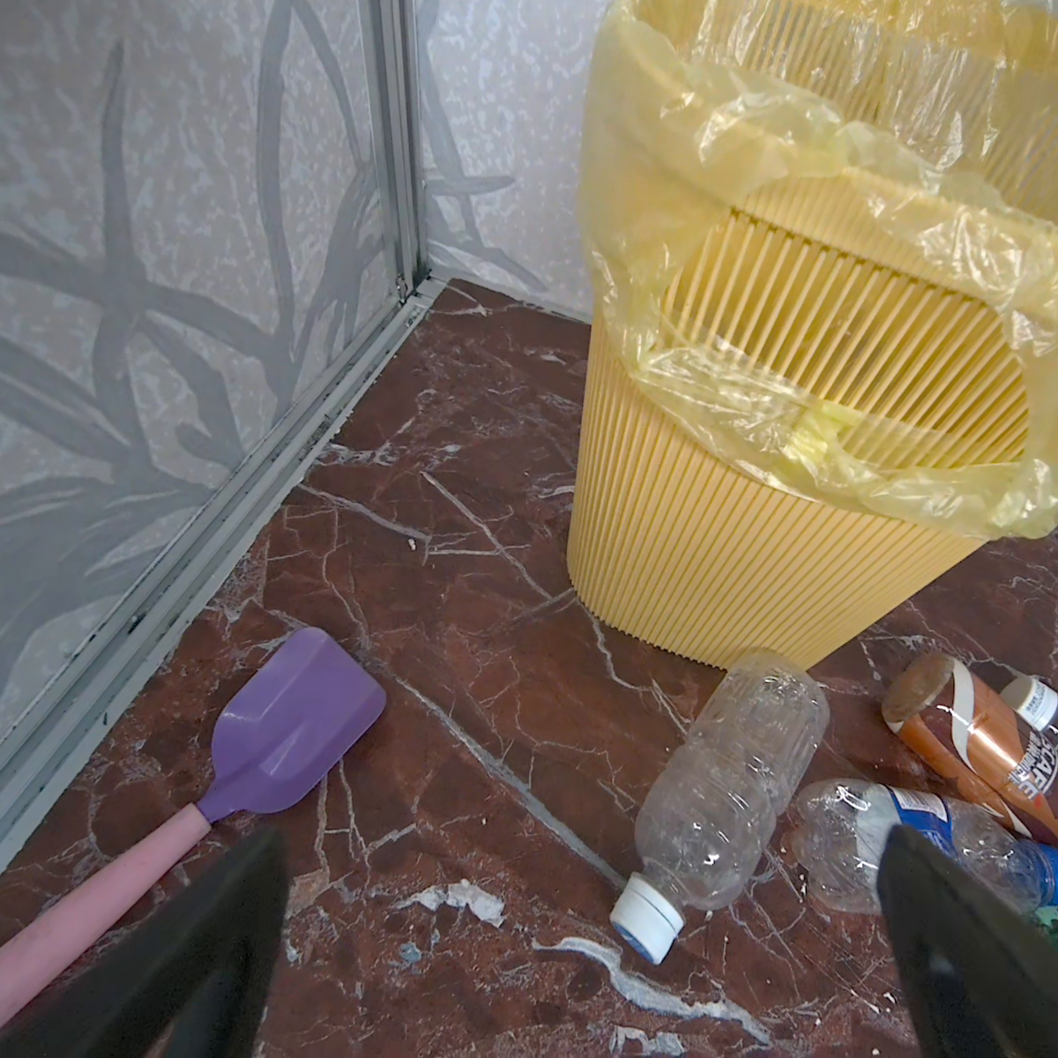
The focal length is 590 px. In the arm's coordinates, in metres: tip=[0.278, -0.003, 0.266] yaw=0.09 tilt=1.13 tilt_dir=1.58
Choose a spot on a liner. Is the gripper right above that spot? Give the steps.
Liner: at (743, 140)
Going straight down, the gripper lands at: (487, 968)
Offset right in the picture ≈ 0.037 m
Offset up in the picture ≈ 0.155 m
Picture right, in the arm's axes = (cos(yaw), sin(yaw)) = (cos(0.09), sin(0.09)) = (0.996, 0.090)
Picture up, in the arm's axes = (-sin(yaw), cos(yaw)) = (-0.090, 0.996)
Move = offset right × picture right + offset up × picture up = 0.037 × (0.996, 0.090) + 0.155 × (-0.090, 0.996) = (0.023, 0.158) m
Goal = tip + move = (0.278, -0.003) + (0.023, 0.158) = (0.301, 0.155) m
Length of the move = √(0.023² + 0.158²) = 0.160 m
Lined up (within 0.02 m)? 0.160 ≥ 0.02, so no
